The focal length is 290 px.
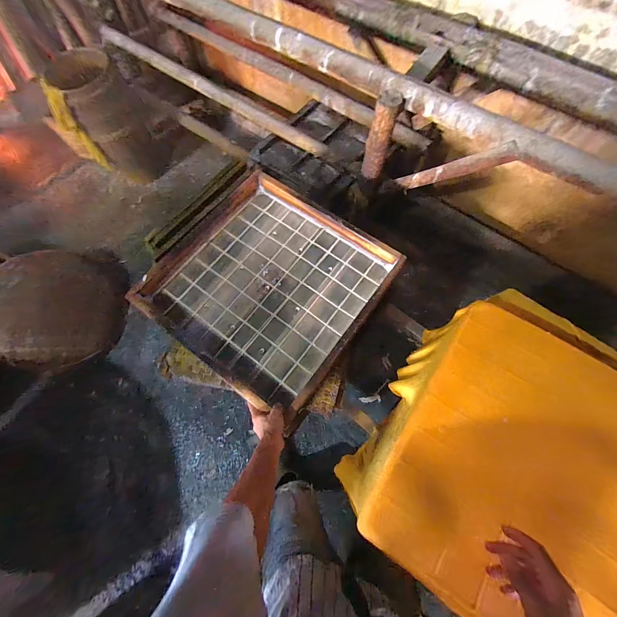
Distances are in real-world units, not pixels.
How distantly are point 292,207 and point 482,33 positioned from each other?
769 mm

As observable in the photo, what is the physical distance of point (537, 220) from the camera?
1300 mm

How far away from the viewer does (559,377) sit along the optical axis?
563 mm

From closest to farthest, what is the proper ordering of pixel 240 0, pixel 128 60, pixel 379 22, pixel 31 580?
pixel 31 580 → pixel 379 22 → pixel 240 0 → pixel 128 60

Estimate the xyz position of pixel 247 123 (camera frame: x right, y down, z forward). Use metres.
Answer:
(-0.405, -1.233, 1.936)

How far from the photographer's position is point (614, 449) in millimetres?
516

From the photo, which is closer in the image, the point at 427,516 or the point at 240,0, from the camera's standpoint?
the point at 427,516

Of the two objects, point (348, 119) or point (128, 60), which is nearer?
point (348, 119)

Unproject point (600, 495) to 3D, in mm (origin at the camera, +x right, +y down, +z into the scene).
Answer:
(500, 321, 497)

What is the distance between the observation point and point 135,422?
142.1 centimetres

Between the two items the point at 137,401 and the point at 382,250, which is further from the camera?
the point at 137,401

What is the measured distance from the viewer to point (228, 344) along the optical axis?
32.22 inches

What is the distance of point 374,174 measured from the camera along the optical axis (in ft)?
3.28

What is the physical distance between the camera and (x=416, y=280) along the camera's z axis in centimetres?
161.3

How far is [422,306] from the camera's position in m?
1.62

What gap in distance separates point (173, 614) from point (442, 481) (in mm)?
438

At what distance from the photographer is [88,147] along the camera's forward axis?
163.9 centimetres

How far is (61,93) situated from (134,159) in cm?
42.0

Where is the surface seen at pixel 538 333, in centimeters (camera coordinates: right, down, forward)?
(46.9, 5.1, 59.1)

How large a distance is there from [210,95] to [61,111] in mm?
798

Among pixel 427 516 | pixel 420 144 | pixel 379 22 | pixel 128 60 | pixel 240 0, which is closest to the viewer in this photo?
pixel 427 516

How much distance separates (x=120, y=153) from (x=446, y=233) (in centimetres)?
192.4

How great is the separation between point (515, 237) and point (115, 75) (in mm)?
2308
